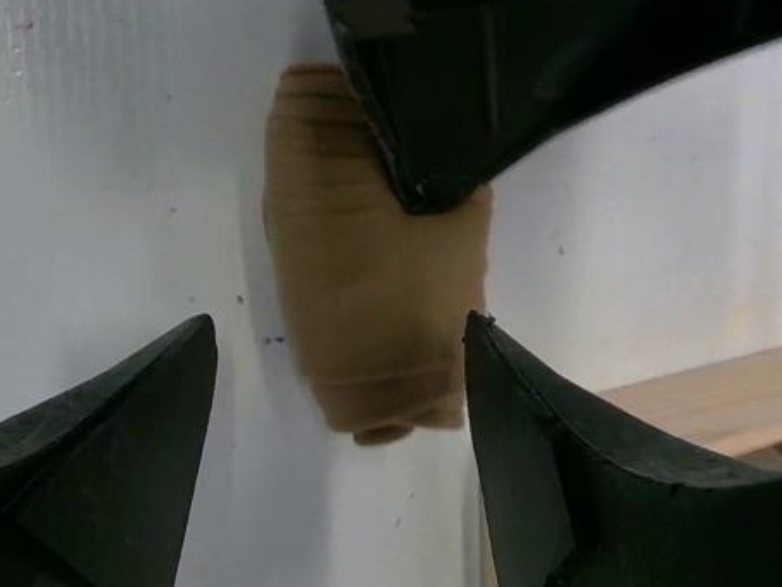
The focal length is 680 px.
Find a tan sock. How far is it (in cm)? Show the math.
Location: (378, 285)
Edge pixels: (273, 255), (485, 255)
Size in the image = 485 − 273 = 212 px
True size ≈ 5.4 cm
Depth = focal length × true size / size in the image = 680 × 5.4 / 212 = 17.3 cm
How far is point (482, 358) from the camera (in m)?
0.127
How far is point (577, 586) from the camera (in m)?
0.071
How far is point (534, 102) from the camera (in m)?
0.133
